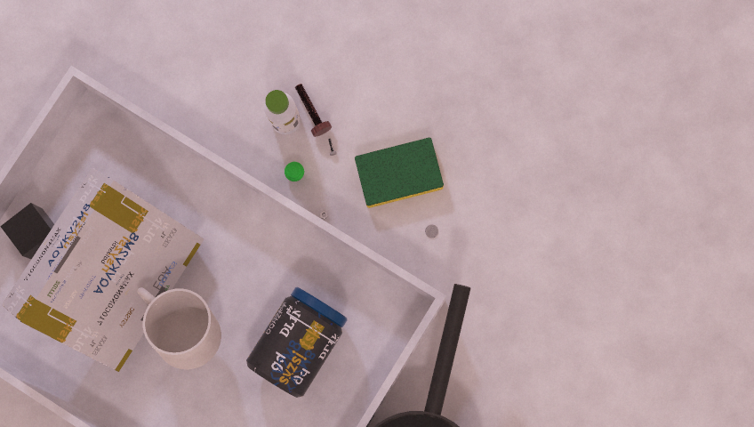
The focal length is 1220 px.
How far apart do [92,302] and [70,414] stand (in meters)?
0.15

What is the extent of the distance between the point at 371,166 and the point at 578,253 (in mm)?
309

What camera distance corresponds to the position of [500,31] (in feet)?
5.69

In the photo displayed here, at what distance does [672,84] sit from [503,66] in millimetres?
237

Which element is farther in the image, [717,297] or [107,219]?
[717,297]

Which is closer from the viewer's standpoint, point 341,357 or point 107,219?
point 107,219

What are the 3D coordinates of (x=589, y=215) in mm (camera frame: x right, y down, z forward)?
(293, 3, 1689)

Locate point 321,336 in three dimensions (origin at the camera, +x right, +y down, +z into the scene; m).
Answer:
(-0.072, 0.161, 1.594)

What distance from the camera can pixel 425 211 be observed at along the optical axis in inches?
66.88

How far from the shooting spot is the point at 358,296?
168.1cm

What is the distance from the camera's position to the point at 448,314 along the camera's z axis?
1.56 meters

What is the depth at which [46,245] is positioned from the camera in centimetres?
157.4

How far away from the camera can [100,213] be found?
61.06 inches

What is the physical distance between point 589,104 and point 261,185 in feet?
1.55

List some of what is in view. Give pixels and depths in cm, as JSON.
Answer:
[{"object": "block", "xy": [28, 229], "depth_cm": 165.9}, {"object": "sponge", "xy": [399, 173], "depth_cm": 168.2}]

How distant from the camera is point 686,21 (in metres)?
1.73

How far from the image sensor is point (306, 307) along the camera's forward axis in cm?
159.5
